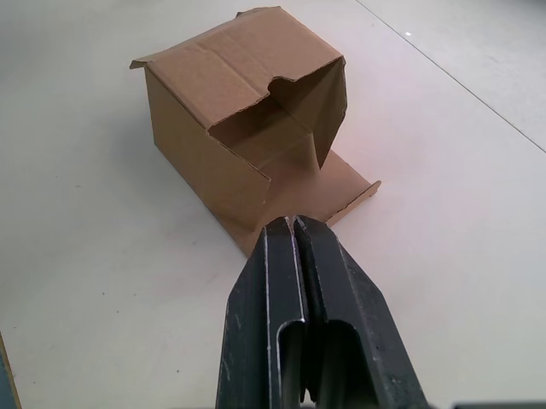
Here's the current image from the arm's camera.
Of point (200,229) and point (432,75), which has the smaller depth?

point (200,229)

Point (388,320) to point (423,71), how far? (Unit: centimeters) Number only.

37.4

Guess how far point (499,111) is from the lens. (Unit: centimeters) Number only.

35.0

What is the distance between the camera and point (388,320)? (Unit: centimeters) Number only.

6.2

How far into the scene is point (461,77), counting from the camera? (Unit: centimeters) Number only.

37.5

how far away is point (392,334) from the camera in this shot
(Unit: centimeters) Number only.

6.0

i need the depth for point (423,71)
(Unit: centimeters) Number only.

36.5

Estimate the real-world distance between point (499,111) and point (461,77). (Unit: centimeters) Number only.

5.8

